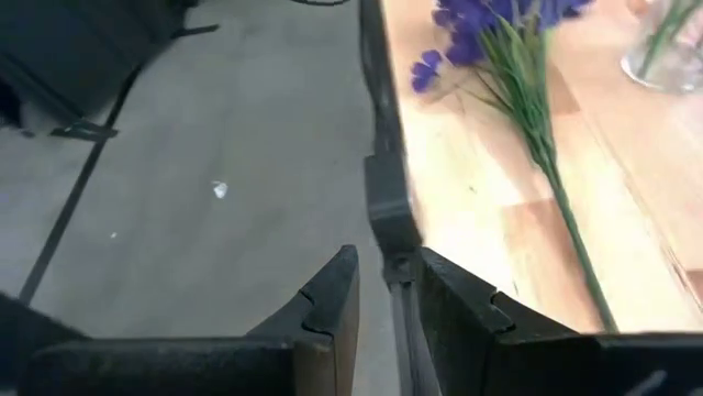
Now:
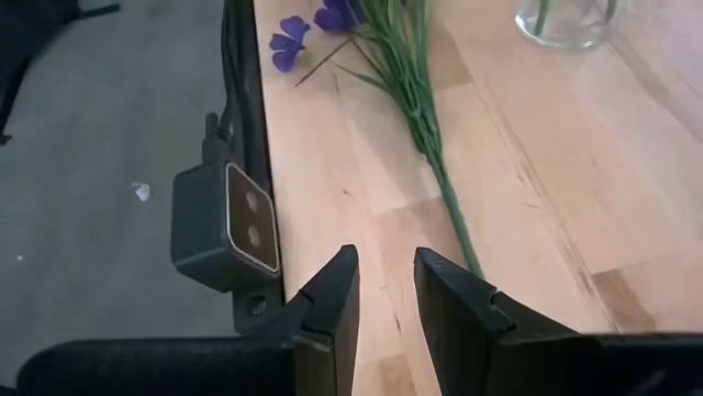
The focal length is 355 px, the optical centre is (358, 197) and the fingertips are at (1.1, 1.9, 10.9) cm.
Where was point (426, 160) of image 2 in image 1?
[541, 169]
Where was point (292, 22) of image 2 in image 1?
[431, 54]
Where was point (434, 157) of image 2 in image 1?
[550, 167]
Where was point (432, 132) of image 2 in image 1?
[548, 148]
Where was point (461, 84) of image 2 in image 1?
[570, 112]
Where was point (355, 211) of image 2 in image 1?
[479, 204]
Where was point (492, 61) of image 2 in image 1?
[599, 96]
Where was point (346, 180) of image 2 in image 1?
[471, 180]
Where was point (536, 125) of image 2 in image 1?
[638, 150]
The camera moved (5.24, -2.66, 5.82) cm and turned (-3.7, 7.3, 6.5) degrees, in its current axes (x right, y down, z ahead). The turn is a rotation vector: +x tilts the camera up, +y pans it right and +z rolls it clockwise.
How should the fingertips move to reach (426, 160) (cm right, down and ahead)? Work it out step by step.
Same point in image 1: (541, 169)
Lens distortion: small
Without the rotation = (541, 169) rotated by (3.7, -7.3, -6.5) degrees = (483, 131)
Parallax in x = 483 - 426 = 57 px
Pixels from centre = 483 - 358 = 125 px
Depth = (focal length * move right - pixels from centre * move ahead) / parallax = (355 * 5.24 - 125 * 5.82) / 57 = (1860.2 - 727.5) / 57 = 1132.7 / 57 = 19.9 cm
Right of the camera = (x - centre x) * depth / focal length = (426 - 358) * 19.9 / 355 = 3.8 cm
Down from the camera = (y - centre y) * depth / focal length = (160 - 197) * 19.9 / 355 = -2.1 cm
From the fingertips = (right, down, depth) - fingertips = (3.8, -2.1, 19.9) - (1.1, 1.9, 10.9) = (2.7, -4.0, 9.0) cm
Would the fingertips close on that exact spot? no
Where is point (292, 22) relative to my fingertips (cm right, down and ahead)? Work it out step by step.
Same point in image 1: (431, 54)
Lens distortion: small
Without the rotation = (431, 54) rotated by (3.7, -7.3, -6.5) degrees = (368, 24)
Parallax in x = 368 - 292 = 76 px
Pixels from centre = 368 - 358 = 10 px
Depth = (focal length * move right - pixels from centre * move ahead) / parallax = (355 * 5.24 - 10 * 5.82) / 76 = (1860.2 - 58.2) / 76 = 1802 / 76 = 23.7 cm
Right of the camera = (x - centre x) * depth / focal length = (292 - 358) * 23.7 / 355 = -4.4 cm
Down from the camera = (y - centre y) * depth / focal length = (22 - 197) * 23.7 / 355 = -11.7 cm
From the fingertips = (right, down, depth) - fingertips = (-4.4, -11.7, 23.7) - (1.1, 1.9, 10.9) = (-5.5, -13.6, 12.8) cm
Would the fingertips close on that exact spot? no
